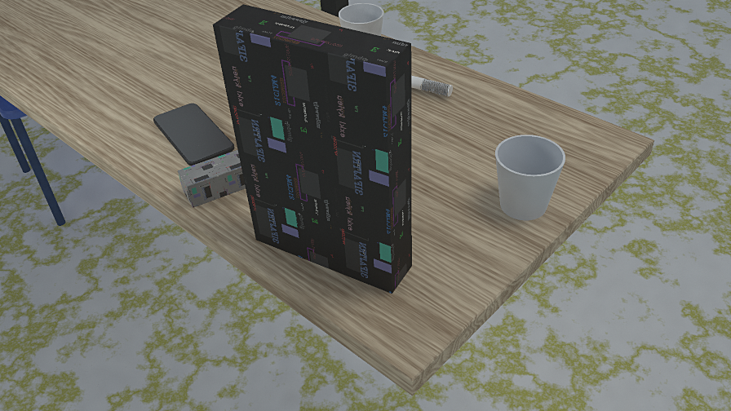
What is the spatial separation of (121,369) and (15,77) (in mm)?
943

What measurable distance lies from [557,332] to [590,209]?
108.0 centimetres

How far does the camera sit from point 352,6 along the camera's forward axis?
127.5 centimetres

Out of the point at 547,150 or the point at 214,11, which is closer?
the point at 547,150

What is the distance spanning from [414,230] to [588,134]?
0.34 m

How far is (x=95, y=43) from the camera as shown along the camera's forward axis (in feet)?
4.51

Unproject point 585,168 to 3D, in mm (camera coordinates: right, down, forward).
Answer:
(316, -53, 1019)

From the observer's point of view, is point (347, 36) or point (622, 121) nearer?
point (347, 36)

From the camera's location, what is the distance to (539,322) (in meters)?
2.00

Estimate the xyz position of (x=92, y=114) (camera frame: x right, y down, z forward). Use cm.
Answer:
(-45.6, -15.2, 118.5)

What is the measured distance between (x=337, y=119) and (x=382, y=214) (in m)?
0.12

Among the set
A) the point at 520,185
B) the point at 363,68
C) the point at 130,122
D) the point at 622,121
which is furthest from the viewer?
the point at 622,121

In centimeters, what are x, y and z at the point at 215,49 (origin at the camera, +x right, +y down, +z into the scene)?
(-28.2, -29.5, 133.7)

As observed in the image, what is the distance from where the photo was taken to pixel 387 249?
0.81 meters

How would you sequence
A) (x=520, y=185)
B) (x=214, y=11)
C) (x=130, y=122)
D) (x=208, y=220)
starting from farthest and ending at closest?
(x=214, y=11) → (x=130, y=122) → (x=208, y=220) → (x=520, y=185)

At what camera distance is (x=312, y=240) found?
87.0 cm

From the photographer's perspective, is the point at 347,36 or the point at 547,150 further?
the point at 547,150

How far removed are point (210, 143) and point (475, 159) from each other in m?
0.40

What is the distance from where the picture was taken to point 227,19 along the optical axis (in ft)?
2.42

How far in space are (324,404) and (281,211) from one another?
42.80 inches

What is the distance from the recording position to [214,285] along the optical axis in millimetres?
2162

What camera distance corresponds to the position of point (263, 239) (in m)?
0.92

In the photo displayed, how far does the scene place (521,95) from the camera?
1.17 metres
